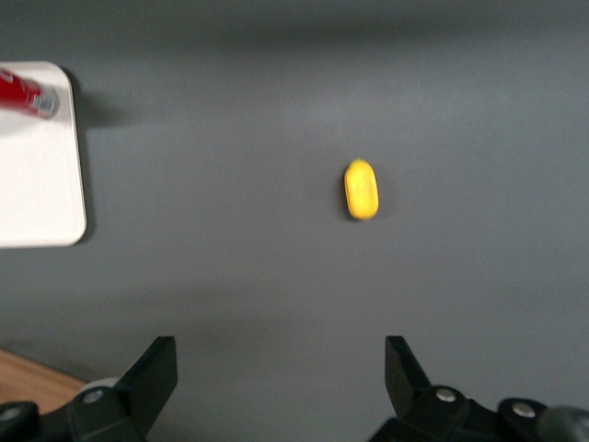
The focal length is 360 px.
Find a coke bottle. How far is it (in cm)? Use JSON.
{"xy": [28, 96], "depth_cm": 44.9}
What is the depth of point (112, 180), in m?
0.530
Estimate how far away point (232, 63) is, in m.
0.516
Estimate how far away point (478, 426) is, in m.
0.089
